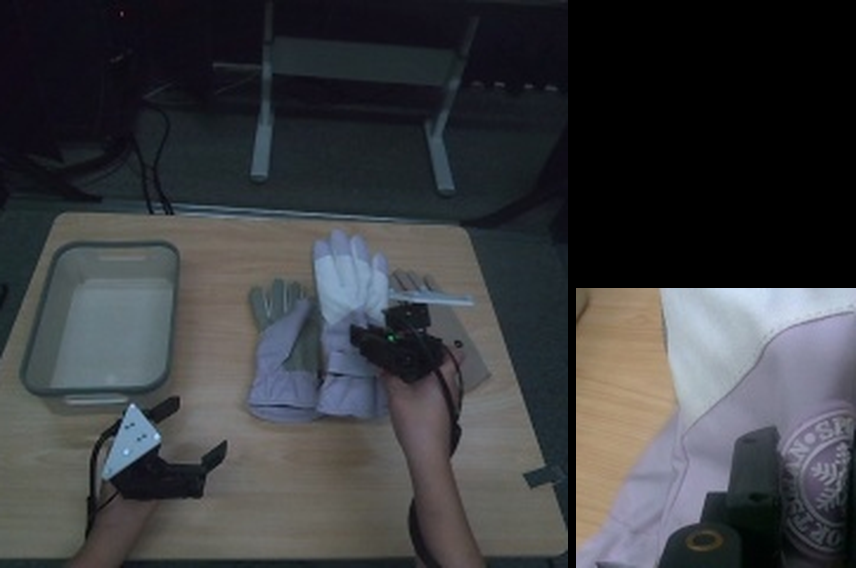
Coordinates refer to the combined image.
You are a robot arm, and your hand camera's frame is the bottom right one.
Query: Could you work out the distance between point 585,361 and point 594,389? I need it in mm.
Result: 32 millimeters
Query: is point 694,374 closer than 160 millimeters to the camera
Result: yes
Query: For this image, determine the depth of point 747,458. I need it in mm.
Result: 90 millimeters
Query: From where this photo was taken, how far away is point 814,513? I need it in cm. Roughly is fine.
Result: 9 centimeters
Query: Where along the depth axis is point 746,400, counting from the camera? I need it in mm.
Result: 99 millimeters
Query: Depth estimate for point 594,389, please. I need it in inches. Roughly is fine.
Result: 14 inches
